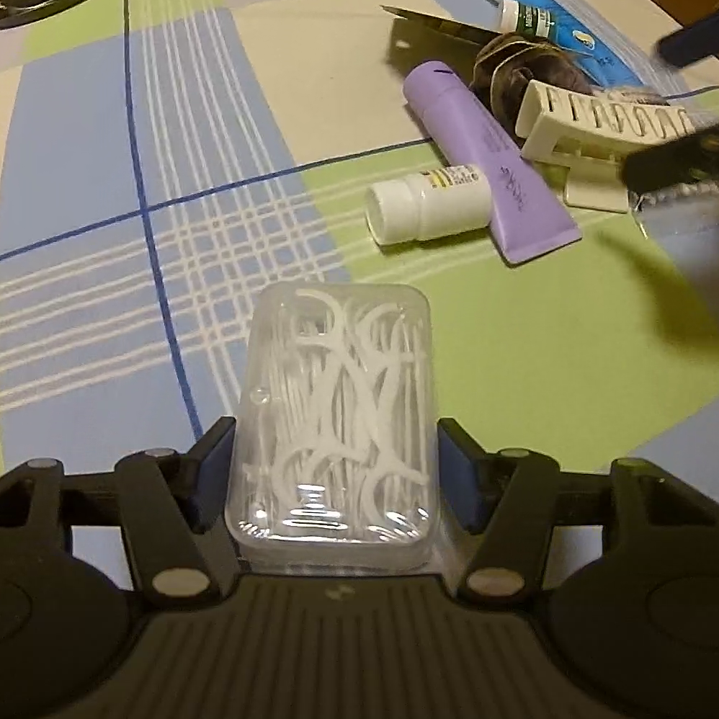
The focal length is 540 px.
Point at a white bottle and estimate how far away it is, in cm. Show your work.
Position in the image: (448, 201)
Edges: (422, 172), (435, 237)
Size in the image = √((435 - 422)² + (237 - 172)²) = 66 px
Physical size ≈ 2.5 cm
Distance = focal length × physical size / size in the image = 540 × 2.5 / 66 = 20.5 cm
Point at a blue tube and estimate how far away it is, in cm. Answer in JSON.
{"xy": [596, 57], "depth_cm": 28.5}
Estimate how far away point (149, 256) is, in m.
0.207
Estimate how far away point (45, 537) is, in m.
0.066
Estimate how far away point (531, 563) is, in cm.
6.3
